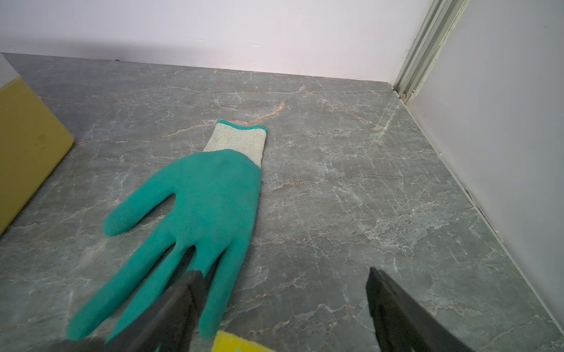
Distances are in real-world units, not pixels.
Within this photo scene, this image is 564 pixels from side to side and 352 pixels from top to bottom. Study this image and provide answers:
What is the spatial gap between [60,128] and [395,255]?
14.46 inches

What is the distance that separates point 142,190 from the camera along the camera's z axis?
0.18m

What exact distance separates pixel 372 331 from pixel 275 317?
2.79 inches

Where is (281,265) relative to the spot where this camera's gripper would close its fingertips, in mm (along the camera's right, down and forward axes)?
(-2, 24, 72)

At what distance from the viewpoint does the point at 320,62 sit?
38.4 cm

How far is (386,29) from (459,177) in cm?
27.2

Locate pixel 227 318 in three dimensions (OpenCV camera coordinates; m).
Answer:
(-0.040, 0.099, 0.142)

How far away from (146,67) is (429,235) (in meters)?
0.50

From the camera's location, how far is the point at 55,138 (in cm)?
21.0

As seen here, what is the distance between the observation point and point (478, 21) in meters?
0.31

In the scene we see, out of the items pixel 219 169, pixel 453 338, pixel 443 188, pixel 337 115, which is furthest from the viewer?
pixel 337 115

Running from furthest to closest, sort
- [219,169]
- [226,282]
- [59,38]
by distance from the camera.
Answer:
[59,38]
[219,169]
[226,282]

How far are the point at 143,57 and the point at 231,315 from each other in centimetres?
44.6

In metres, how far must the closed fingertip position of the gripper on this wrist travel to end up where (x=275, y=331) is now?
0.07

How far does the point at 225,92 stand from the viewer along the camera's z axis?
333 millimetres

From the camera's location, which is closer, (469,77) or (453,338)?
(453,338)

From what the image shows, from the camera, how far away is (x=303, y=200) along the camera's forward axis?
20.8cm

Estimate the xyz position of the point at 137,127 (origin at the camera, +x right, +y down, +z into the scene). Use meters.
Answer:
(-0.193, -0.055, 0.261)

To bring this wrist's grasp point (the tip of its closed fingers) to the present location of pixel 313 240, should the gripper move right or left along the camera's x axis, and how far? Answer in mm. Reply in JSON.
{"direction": "right", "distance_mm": 28}

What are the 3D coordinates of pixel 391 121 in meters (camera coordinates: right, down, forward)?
(0.171, -0.075, 0.312)

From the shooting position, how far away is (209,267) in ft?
0.48

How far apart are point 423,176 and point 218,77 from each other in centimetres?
35.7

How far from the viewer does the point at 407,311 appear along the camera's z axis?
71 mm

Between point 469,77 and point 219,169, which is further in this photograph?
point 469,77

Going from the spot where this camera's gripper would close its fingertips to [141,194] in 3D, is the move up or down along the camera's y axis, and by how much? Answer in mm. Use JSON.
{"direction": "up", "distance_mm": 32}

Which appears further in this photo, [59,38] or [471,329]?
[59,38]

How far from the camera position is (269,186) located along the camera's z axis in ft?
0.71
